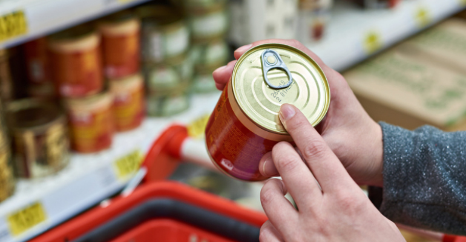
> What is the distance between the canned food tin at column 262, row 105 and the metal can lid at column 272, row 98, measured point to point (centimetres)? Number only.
1.1
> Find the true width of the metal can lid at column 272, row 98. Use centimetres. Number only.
7.5
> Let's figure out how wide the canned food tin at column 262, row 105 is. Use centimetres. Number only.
6.5
